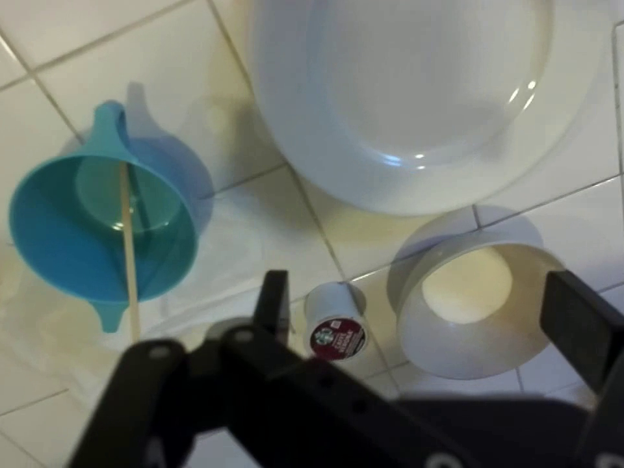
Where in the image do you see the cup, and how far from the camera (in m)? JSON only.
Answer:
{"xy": [61, 253], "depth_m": 0.289}

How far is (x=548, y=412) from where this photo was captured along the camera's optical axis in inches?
3.55

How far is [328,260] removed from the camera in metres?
0.363

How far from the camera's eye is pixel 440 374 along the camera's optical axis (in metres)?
0.351

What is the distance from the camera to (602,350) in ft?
0.408

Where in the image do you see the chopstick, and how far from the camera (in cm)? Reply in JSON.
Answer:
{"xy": [130, 253], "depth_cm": 29.0}

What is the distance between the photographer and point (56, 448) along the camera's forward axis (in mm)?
445

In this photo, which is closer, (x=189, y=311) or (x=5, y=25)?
(x=5, y=25)

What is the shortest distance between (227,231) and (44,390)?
0.221 meters

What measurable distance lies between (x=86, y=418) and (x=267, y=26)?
0.367m

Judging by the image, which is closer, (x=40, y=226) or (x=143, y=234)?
(x=40, y=226)

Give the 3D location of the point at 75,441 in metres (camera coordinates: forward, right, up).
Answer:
(0.443, -0.215, -0.190)

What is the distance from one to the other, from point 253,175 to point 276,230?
45 millimetres

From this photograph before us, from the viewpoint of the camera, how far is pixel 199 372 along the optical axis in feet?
0.365

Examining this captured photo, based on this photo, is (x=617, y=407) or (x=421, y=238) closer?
(x=617, y=407)

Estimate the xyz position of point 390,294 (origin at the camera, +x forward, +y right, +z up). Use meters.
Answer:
(0.386, 0.064, -0.049)

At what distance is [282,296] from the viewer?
0.138m

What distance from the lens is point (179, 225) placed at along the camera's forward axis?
31.5cm

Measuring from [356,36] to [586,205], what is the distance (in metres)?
0.223
